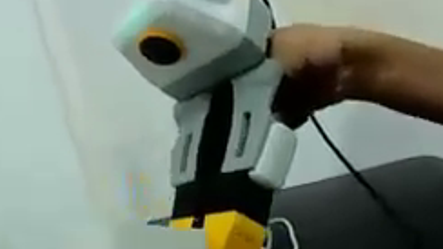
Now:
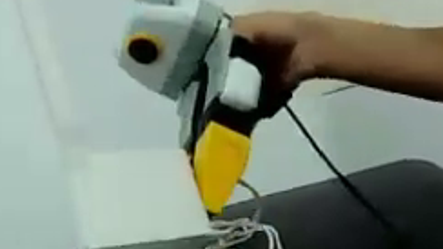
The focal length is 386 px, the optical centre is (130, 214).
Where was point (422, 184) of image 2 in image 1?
[435, 180]
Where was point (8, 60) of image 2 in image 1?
[17, 55]
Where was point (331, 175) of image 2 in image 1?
[345, 171]
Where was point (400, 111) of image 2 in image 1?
hidden
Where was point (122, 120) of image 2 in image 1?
[131, 116]
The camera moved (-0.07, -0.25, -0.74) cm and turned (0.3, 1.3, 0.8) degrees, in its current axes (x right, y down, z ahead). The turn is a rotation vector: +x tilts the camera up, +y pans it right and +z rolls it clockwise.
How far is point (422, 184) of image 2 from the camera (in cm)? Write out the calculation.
Same point in image 1: (435, 180)
Lens distortion: too large to triangulate
Depth ≈ 33.8 cm
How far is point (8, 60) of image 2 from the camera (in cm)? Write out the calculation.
Same point in image 1: (17, 55)
Lens distortion: too large to triangulate
Depth ≈ 76.1 cm
